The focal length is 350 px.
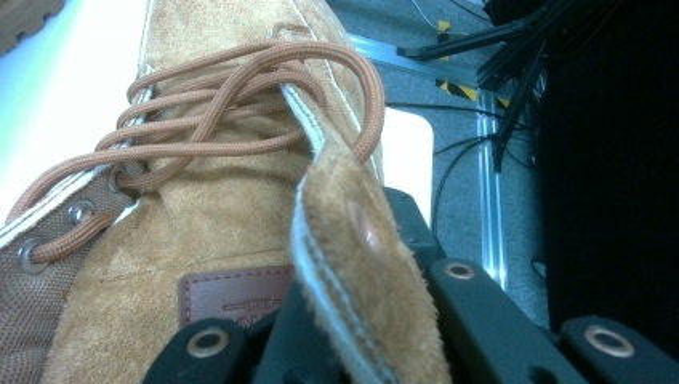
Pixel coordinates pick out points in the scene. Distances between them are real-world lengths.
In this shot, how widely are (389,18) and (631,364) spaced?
1.50m

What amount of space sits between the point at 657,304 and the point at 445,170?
0.66 meters

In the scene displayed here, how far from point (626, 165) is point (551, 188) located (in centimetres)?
27.8

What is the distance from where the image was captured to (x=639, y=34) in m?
0.89

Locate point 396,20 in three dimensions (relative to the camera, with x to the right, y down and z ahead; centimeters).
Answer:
(22.6, -67.9, 136.8)

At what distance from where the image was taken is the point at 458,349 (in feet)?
0.20

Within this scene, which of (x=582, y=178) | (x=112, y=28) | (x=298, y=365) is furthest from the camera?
(x=582, y=178)

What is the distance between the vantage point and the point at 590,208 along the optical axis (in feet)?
3.23

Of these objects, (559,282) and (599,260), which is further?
(559,282)

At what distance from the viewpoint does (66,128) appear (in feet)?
0.65

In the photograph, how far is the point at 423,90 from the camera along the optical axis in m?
1.31

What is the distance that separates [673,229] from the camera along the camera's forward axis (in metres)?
0.76

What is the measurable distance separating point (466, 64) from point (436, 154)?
44.2cm

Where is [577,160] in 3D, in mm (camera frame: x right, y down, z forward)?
(729, -96, 1059)

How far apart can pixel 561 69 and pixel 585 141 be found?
1.010 feet

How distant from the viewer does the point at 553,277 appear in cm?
109.5

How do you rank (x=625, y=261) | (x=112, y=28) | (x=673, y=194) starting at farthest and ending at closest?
1. (x=625, y=261)
2. (x=673, y=194)
3. (x=112, y=28)

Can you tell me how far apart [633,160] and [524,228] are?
17.68 inches

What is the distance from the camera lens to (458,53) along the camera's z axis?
1272 millimetres

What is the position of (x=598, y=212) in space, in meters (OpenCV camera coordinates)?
(0.716, 0.055, 0.955)

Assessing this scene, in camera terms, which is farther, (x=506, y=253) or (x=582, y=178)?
(x=506, y=253)

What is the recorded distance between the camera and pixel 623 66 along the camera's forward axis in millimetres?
928

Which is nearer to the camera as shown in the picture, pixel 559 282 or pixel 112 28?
pixel 112 28
